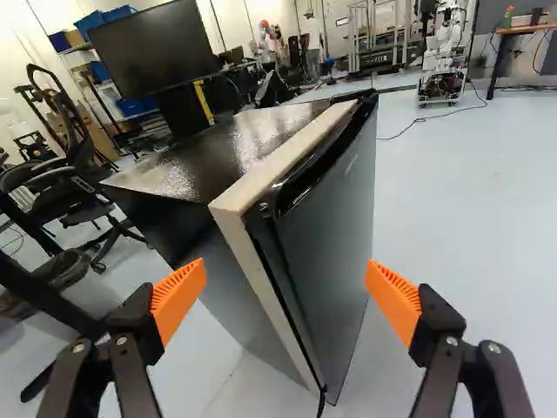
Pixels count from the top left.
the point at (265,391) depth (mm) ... 725
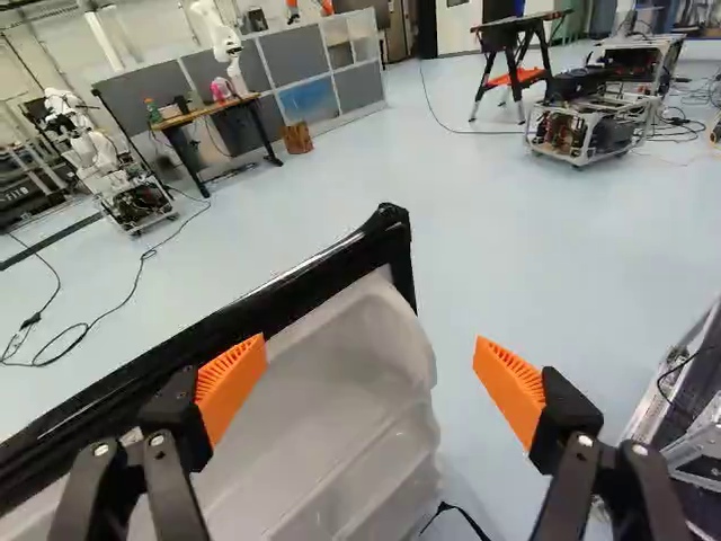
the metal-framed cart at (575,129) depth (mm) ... 1664
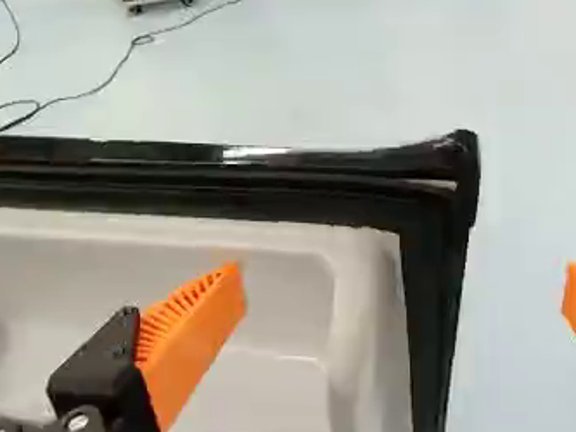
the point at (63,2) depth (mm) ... 3361
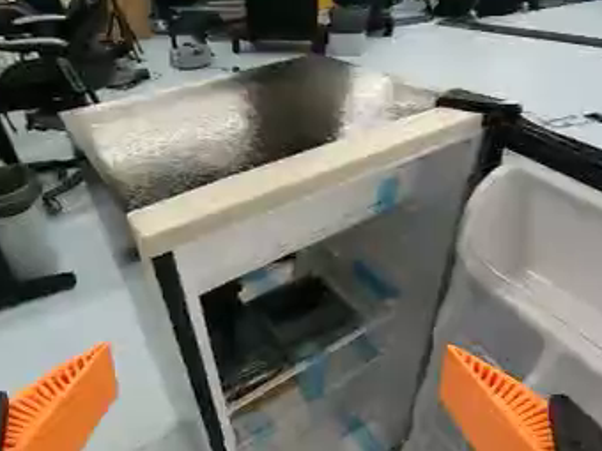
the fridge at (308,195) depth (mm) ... 424
